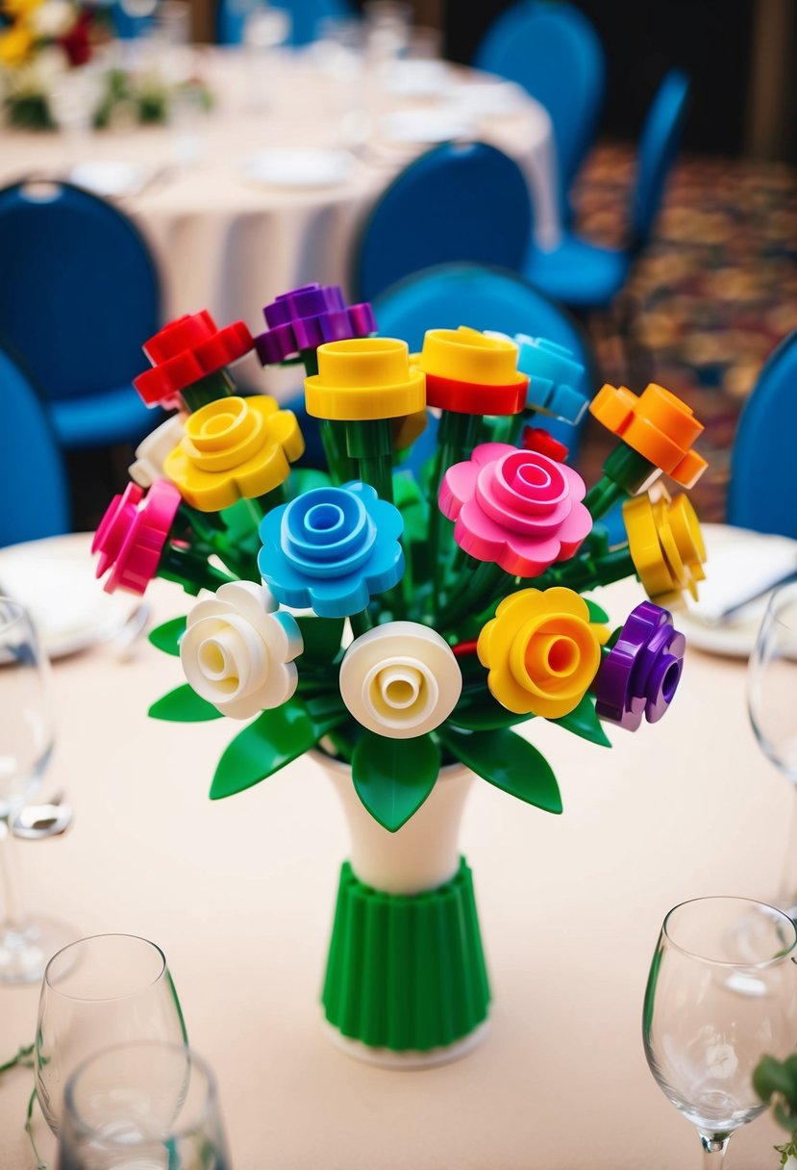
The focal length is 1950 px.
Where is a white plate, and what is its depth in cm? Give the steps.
Position in the image: (298, 167)
Edge pixels: (241, 167), (353, 166)
Apparent size = √((353 − 241)² + (167 − 166)²) = 112 px
Physical size ≈ 23.1 cm
Distance = focal length × physical size ÷ apparent size = 1950 × 23.1 ÷ 112 = 402.2 cm
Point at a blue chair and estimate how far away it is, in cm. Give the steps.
Position in the image: (613, 266)
Edge pixels: (564, 303), (688, 83)
Apparent size = √((688 − 564)² + (303 − 83)²) = 253 px
Physical size ≈ 58.9 cm
Distance = focal length × physical size ÷ apparent size = 1950 × 58.9 ÷ 253 = 454.0 cm
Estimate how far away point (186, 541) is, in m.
1.670
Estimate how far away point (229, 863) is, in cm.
187.1
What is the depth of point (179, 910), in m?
1.822
